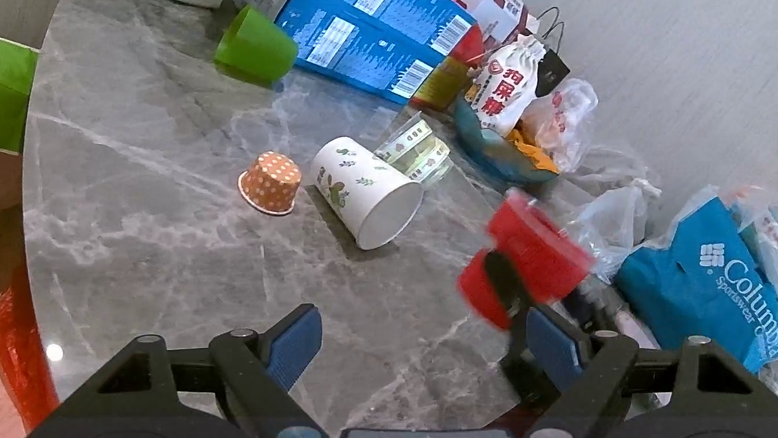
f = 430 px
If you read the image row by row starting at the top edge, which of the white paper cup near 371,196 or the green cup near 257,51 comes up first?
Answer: the green cup
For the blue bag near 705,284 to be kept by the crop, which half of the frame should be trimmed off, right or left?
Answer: left
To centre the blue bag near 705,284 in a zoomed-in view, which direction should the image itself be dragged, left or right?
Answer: left
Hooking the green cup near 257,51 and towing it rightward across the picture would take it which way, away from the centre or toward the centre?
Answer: toward the centre
